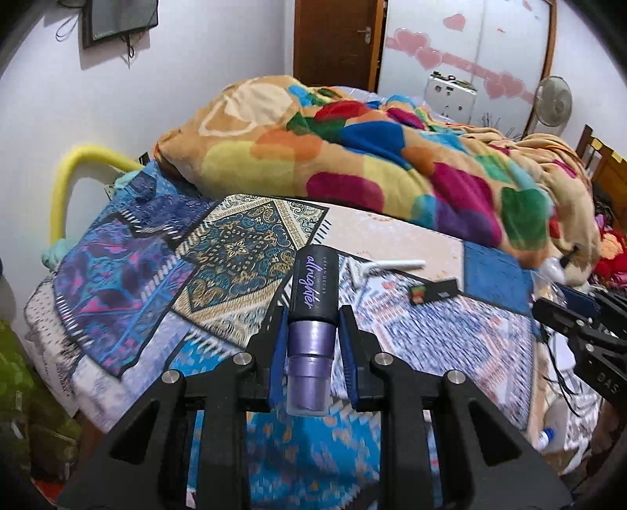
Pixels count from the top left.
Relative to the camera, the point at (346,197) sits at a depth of 40.2 centimetres.
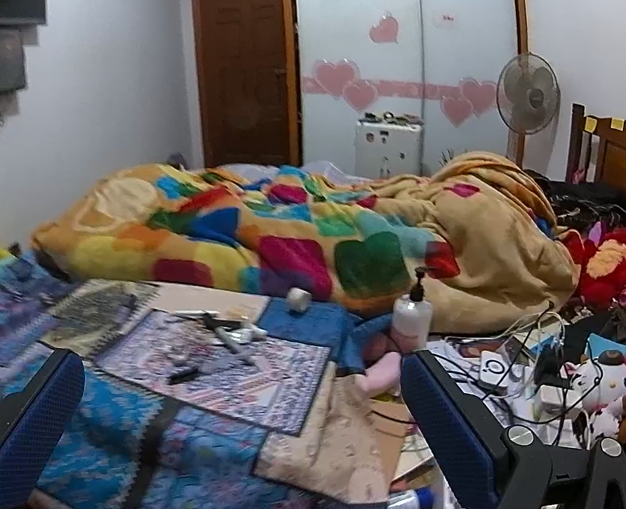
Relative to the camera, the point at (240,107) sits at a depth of 287.3 centimetres.
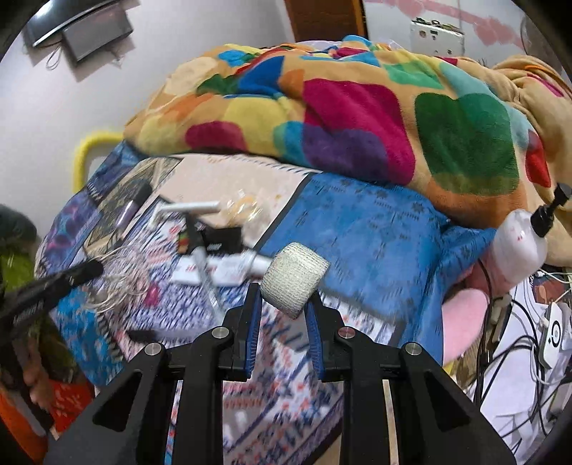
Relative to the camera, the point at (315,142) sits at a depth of 26.3 centimetres.
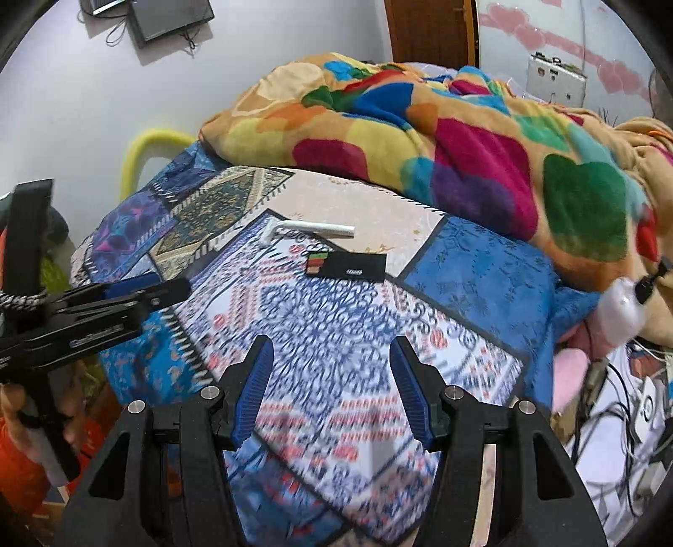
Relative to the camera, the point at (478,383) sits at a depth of 15.5 centimetres.
